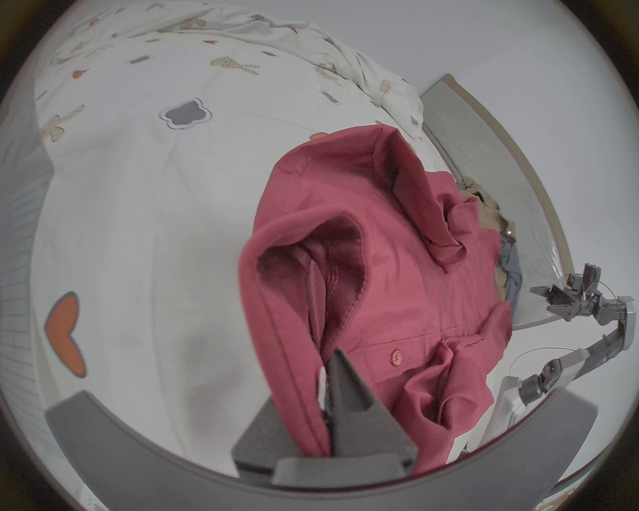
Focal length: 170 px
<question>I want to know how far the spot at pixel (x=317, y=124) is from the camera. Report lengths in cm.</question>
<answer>about 17.8 cm</answer>
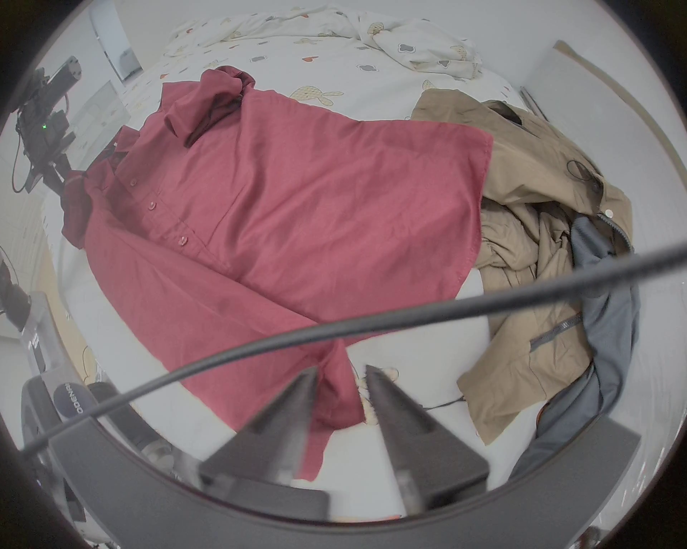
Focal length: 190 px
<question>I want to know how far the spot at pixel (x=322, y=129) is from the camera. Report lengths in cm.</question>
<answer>about 18.8 cm</answer>
